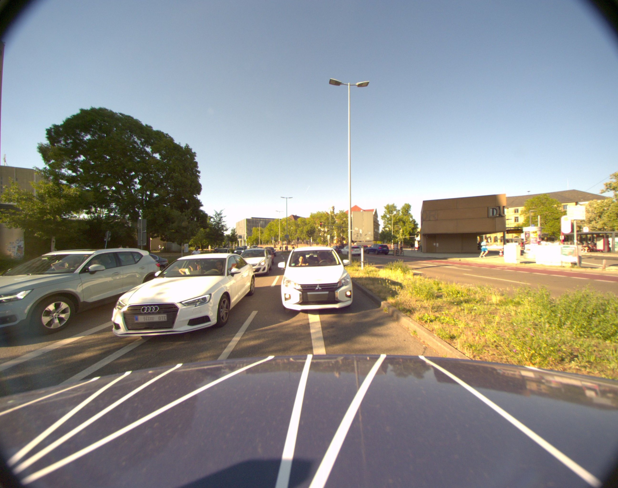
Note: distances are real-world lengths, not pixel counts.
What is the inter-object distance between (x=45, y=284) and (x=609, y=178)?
89.7 meters

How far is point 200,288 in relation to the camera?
13.7 feet

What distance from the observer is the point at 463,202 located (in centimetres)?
2864

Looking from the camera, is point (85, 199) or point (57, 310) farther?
point (85, 199)

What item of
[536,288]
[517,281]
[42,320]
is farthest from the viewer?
[517,281]

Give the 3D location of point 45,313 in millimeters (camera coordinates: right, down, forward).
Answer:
(-4969, 1264, 4071)

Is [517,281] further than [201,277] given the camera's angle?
Yes

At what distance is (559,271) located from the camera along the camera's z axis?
11605 millimetres

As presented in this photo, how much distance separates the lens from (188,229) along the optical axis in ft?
67.2

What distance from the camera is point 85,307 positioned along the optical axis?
4835 mm

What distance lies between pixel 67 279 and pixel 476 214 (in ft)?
118

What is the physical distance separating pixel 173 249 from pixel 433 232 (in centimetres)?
4689

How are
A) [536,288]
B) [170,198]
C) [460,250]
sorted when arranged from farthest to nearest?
[460,250], [170,198], [536,288]

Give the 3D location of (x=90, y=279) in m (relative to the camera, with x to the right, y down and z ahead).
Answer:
(-4.98, 0.74, 4.93)

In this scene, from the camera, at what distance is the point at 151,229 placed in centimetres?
2703

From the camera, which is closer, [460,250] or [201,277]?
[201,277]

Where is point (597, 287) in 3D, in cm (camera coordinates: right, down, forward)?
(1020, 146, 769)

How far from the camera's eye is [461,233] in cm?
3125

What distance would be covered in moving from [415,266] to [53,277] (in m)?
17.6

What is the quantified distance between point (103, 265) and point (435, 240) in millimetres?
36977

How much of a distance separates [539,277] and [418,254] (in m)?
20.5

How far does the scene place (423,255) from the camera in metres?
28.7

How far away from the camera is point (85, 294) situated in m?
4.81
